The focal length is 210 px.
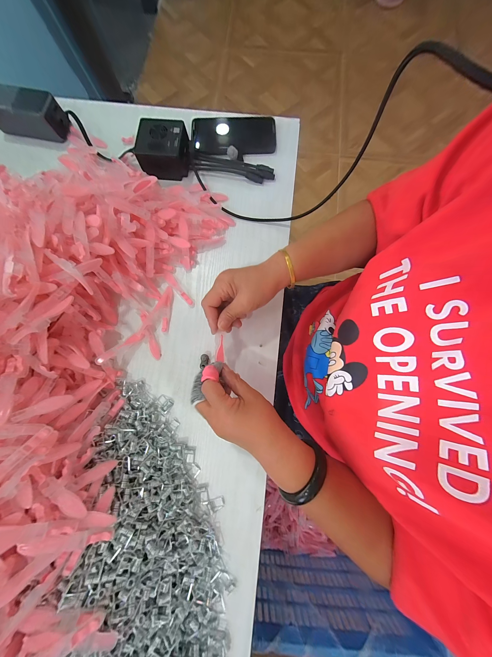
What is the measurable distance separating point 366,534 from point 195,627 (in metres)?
0.248

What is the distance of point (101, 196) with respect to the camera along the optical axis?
0.301 meters

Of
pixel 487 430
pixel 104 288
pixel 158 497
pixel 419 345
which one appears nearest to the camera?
pixel 487 430

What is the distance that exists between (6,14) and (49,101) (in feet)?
4.209

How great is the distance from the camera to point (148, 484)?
0.279 metres

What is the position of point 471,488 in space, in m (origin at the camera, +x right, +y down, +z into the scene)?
(0.159, 0.112, 0.147)

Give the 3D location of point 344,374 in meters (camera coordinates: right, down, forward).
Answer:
(0.121, 0.057, 0.257)

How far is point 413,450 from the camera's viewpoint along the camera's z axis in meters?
0.182

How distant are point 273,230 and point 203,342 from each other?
0.231 meters

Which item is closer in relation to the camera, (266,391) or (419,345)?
(419,345)

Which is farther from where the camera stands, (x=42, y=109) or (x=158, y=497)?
(x=42, y=109)

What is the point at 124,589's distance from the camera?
0.237 metres

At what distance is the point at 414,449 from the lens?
182mm

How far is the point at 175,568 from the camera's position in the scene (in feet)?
0.853

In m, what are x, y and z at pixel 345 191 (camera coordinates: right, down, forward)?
(0.697, -0.954, 1.464)

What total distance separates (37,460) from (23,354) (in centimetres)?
12.1

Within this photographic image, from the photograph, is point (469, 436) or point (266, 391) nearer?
point (469, 436)

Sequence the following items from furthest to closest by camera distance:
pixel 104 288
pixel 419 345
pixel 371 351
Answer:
pixel 104 288, pixel 371 351, pixel 419 345

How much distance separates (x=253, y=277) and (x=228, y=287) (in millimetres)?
33

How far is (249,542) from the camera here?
11.30 inches

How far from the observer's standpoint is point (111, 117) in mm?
415

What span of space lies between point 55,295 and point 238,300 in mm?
233

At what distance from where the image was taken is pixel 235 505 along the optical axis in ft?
0.976
